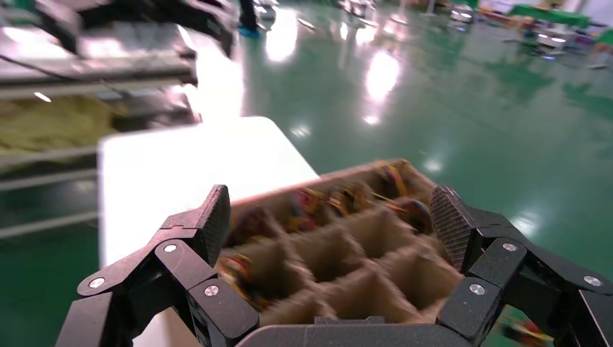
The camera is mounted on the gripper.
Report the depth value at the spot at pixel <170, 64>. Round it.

Roughly 44 inches.

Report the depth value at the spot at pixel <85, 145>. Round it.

Roughly 48 inches.

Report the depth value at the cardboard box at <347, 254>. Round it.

Roughly 18 inches.

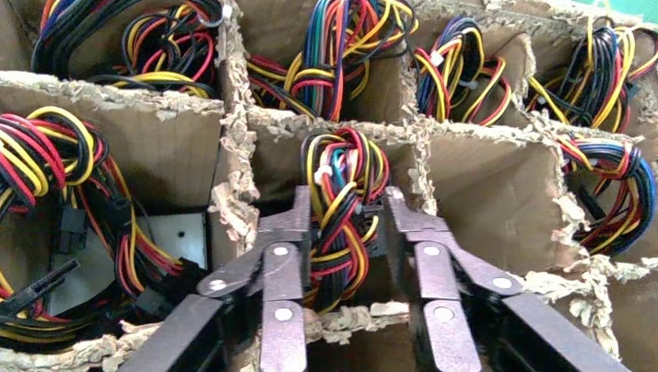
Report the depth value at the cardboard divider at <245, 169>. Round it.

Roughly 7 inches.

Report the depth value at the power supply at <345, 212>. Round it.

Roughly 7 inches.

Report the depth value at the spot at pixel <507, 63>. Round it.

Roughly 10 inches.

